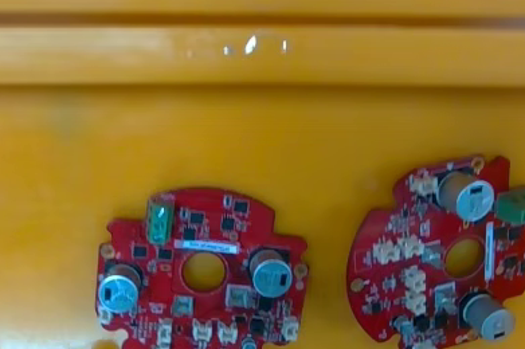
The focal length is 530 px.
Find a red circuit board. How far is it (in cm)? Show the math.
Location: (377, 300)
Endpoints: (350, 301), (506, 223)
Apparent size = √((506 − 350)² + (301 − 223)²) = 174 px
True size ≈ 7.6 cm
Depth = focal length × true size / apparent size = 530 × 7.6 / 174 = 23.1 cm
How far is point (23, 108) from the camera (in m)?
0.21
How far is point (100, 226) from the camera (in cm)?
23.0
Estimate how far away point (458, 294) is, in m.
0.24
